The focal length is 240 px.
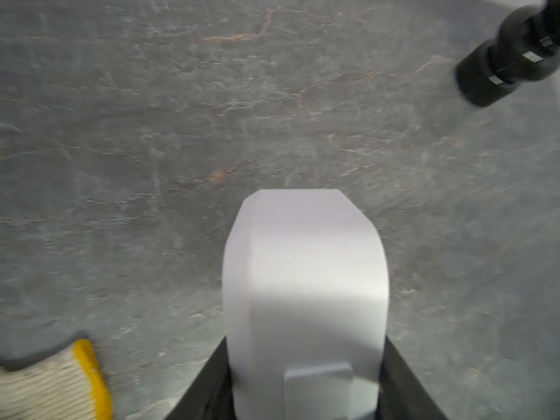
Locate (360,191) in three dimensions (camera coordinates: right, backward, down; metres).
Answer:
(0.111, -0.324, -0.023)

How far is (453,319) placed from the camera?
32.1cm

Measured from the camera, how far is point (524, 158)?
409 millimetres

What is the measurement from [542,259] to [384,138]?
33.9cm

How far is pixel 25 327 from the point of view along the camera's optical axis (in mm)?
232

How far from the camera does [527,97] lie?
44.1cm

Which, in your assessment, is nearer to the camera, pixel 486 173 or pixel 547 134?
pixel 486 173

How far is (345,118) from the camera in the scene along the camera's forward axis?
339mm

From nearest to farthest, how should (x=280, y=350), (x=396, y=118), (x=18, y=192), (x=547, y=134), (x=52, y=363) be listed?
1. (x=280, y=350)
2. (x=52, y=363)
3. (x=18, y=192)
4. (x=396, y=118)
5. (x=547, y=134)

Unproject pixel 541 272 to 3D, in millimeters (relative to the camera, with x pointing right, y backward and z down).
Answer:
(433, -371, 98)

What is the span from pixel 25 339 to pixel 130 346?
0.266ft

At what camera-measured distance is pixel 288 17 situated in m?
0.347

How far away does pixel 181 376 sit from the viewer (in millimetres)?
248

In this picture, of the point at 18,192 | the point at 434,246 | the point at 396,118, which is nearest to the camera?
the point at 18,192

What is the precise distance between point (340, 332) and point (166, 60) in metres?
0.341

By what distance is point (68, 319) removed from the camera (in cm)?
23.8

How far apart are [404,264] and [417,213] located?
7.3 cm

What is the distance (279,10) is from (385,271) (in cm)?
39.9

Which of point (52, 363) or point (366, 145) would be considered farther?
point (366, 145)

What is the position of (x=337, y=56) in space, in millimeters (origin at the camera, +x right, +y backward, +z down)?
(87, -354, -213)

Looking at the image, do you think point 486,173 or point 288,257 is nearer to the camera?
point 288,257

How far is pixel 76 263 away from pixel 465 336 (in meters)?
0.468

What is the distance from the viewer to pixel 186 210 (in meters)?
0.275
